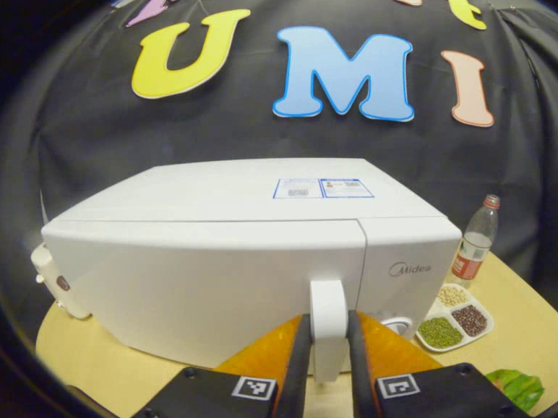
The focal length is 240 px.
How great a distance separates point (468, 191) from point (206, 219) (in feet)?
2.280

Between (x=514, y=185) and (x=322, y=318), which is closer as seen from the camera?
(x=322, y=318)

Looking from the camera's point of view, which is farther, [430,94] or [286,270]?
[430,94]

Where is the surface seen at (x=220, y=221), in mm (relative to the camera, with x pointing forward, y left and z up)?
(152, 39, -9)

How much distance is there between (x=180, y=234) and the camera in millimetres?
140

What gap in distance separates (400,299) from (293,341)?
0.093 metres

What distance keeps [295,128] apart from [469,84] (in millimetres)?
553

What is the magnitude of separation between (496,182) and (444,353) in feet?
2.007

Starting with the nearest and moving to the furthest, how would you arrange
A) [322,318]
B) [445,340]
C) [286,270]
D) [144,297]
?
1. [322,318]
2. [286,270]
3. [144,297]
4. [445,340]

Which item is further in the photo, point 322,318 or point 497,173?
point 497,173

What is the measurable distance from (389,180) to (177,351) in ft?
1.095

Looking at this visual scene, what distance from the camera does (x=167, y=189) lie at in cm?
23.0

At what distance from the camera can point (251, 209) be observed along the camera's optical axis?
0.167 meters

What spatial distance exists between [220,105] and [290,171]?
0.347m

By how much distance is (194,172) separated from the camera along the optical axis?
11.70 inches

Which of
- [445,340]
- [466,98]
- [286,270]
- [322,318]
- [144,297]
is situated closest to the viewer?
[322,318]

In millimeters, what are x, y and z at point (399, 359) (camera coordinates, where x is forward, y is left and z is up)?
(70, -49, -76)

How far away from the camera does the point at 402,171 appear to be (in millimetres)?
521

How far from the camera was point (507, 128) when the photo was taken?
0.414m

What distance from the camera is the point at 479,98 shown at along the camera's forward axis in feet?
1.352

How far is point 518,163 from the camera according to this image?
0.428 meters

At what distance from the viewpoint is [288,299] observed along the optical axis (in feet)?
0.474

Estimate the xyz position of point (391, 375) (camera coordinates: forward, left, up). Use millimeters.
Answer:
(61, -41, -77)
